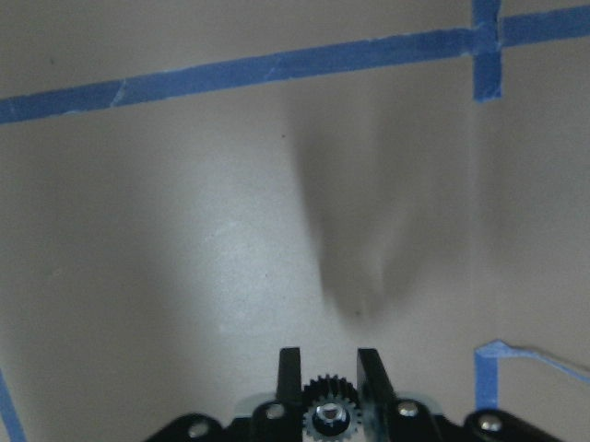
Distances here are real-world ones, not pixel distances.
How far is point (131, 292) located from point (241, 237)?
0.194 feet

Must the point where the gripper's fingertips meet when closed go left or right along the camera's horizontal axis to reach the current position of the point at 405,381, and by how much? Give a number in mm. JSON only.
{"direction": "right", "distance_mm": 37}

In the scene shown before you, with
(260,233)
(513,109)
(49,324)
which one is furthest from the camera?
(49,324)

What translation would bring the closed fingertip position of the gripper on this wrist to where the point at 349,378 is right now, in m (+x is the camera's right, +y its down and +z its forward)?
(0.013, 0.015, 0.037)

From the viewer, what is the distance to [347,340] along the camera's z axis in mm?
191

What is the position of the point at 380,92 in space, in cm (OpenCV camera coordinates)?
(3.1, -4.8, 16.0)

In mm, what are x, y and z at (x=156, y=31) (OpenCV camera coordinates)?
(-53, -72, 162)

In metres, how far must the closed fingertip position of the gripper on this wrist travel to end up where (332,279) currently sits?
0.04

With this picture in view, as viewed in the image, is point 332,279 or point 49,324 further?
point 49,324

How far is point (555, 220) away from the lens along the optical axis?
167 millimetres

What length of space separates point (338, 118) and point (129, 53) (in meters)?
0.08

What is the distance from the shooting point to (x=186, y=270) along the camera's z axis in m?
0.19

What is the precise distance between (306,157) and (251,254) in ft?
0.16

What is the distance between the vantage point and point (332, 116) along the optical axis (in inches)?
6.46

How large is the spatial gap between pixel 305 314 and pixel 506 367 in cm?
9.1

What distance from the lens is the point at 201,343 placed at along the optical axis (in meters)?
0.20

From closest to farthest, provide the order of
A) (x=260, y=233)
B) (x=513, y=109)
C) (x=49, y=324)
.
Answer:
(x=513, y=109), (x=260, y=233), (x=49, y=324)

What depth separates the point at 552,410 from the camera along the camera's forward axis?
19.1cm

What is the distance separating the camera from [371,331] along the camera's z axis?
0.19 m

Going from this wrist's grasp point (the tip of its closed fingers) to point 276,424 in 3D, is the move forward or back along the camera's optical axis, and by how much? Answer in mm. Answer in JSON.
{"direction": "back", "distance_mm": 52}

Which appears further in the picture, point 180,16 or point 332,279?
point 332,279

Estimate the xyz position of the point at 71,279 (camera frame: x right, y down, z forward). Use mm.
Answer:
(-104, 27, 197)

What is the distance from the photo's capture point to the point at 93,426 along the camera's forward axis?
0.725 ft

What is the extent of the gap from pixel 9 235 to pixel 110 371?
3.12 inches

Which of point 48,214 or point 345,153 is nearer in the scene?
point 345,153

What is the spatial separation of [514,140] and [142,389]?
0.20m

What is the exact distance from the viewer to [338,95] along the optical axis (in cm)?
16.2
